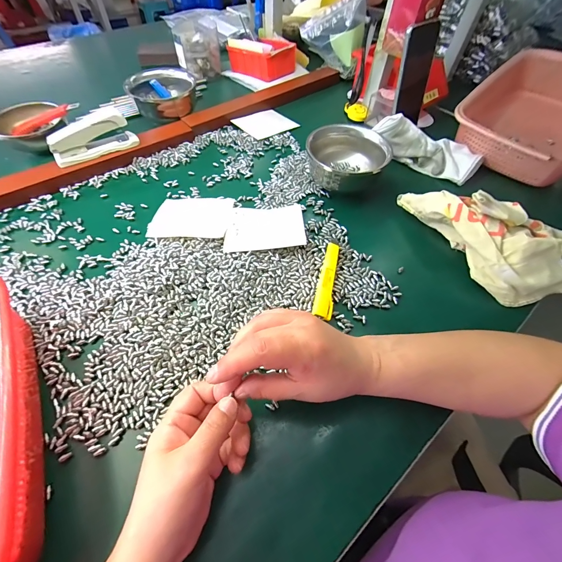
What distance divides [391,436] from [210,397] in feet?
0.567

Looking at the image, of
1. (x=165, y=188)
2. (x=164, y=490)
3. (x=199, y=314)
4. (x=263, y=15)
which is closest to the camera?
(x=164, y=490)

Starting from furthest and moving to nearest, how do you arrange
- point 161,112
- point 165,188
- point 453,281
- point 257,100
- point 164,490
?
point 257,100 → point 161,112 → point 165,188 → point 453,281 → point 164,490

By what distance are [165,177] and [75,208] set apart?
14.1cm

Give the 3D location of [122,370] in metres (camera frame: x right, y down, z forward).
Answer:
(-0.164, 0.092, 0.289)

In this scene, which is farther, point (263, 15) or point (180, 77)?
point (263, 15)

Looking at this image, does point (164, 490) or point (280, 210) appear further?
point (280, 210)

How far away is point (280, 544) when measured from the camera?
223 millimetres

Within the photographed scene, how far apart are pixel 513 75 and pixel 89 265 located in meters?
0.837

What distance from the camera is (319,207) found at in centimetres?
43.3

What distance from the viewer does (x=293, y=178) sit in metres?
0.469

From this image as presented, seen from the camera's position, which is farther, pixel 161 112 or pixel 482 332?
pixel 161 112

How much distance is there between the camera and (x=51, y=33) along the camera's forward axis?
1.903 meters

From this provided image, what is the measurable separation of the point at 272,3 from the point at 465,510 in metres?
0.926

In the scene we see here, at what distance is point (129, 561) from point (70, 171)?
51.0 cm

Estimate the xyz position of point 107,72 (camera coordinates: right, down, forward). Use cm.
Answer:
(-45.9, -55.1, 73.8)

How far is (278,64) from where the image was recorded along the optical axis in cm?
61.2

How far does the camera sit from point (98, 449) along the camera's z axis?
0.818ft

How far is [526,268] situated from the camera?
332mm

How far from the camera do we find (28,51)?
724 mm

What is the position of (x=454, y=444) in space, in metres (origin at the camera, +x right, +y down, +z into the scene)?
(0.262, 0.247, 0.422)

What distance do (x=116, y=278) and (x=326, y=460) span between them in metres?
0.311

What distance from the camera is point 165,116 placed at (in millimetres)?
522
